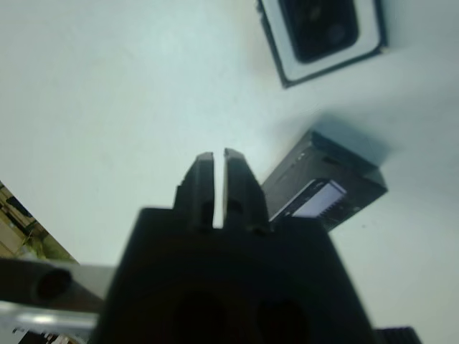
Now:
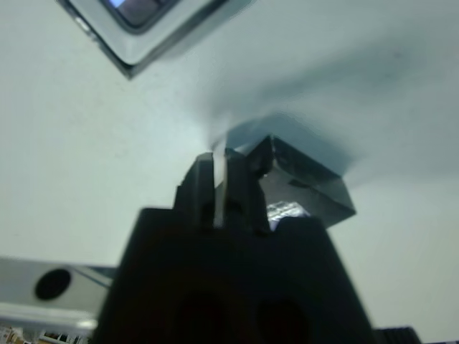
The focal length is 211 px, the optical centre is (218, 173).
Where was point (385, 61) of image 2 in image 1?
[456, 117]
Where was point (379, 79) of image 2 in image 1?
[450, 128]
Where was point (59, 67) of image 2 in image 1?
[218, 71]
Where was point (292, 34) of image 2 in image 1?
[396, 84]
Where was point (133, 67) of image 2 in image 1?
[290, 81]
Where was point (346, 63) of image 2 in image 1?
[429, 111]
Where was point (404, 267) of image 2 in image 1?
[432, 313]
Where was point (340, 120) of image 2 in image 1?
[414, 152]
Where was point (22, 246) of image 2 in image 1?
[94, 201]
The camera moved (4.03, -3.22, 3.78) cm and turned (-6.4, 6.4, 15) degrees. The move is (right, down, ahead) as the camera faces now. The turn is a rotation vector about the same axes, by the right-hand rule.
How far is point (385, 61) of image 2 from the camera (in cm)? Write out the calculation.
Match in image 1: (456, 117)
Lens distortion: too large to triangulate
Estimated depth ~ 8.4 cm
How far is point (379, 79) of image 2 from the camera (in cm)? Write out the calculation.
Match in image 1: (450, 128)
Lens distortion: too large to triangulate
Estimated depth ~ 8.9 cm
